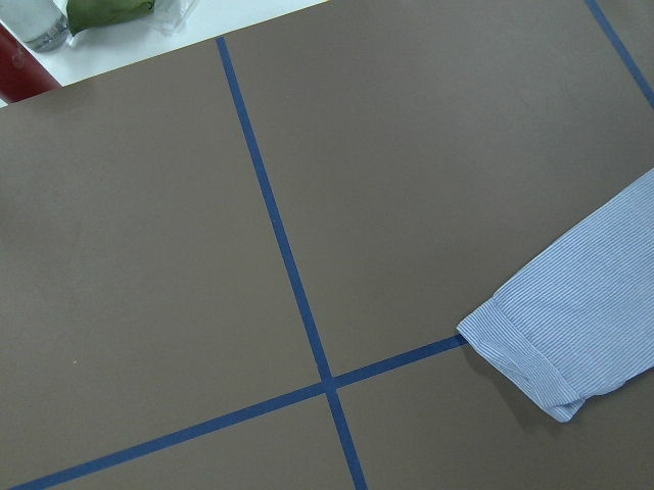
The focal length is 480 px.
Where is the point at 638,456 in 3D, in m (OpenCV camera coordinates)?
(0.255, 0.172, 0.388)

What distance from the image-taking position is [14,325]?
1.487 ft

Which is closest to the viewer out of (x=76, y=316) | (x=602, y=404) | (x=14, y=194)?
(x=602, y=404)

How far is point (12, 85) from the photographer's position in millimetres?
537

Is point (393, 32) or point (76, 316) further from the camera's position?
point (393, 32)

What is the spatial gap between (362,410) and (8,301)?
0.355 m

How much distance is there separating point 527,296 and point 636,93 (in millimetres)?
247

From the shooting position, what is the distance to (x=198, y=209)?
0.475 m

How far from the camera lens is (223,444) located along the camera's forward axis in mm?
411

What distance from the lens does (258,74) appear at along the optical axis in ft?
1.691

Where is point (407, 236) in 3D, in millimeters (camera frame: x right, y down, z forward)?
(76, -11, 453)

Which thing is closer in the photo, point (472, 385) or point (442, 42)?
point (472, 385)

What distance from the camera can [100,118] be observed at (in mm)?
512

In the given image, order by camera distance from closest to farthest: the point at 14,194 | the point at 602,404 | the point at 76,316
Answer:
the point at 602,404, the point at 76,316, the point at 14,194

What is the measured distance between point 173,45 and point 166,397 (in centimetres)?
46.7

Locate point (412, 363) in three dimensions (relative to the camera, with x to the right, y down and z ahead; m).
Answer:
(0.075, 0.103, 0.420)

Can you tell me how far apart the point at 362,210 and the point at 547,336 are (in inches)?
7.89

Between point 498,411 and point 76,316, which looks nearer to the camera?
point 498,411

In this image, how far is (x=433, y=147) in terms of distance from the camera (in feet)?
1.566

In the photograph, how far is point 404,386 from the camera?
41.5 centimetres

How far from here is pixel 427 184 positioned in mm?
467

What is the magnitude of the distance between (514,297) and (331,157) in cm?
22.0

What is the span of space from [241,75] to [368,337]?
0.311 metres
